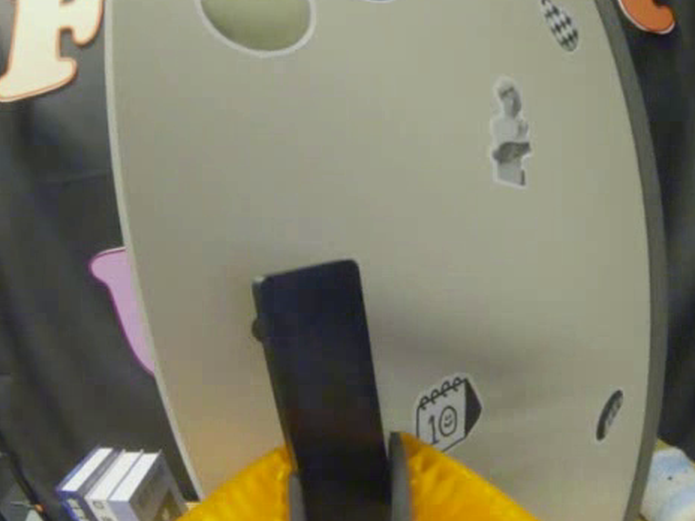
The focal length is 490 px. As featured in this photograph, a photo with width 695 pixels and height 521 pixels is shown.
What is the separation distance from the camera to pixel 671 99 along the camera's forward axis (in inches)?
31.40

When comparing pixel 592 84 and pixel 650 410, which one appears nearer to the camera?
pixel 592 84

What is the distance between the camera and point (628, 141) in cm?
30.7

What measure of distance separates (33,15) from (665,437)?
1.718m

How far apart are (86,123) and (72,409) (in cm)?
57.7

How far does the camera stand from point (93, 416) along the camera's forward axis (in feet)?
2.506

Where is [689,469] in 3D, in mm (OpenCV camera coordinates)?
(536, 385, 567)

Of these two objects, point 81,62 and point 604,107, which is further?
point 81,62

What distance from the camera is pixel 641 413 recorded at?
339mm

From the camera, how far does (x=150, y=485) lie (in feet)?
1.938

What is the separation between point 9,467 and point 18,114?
2.566 ft

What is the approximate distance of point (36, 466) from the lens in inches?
29.46

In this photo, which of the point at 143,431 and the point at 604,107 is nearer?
the point at 604,107

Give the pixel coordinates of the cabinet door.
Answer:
(378, 186)

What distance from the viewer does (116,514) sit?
512mm

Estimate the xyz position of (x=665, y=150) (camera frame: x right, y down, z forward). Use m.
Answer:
(0.638, -0.250, 0.814)

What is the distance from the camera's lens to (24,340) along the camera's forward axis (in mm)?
735

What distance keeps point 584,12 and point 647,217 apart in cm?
18.4
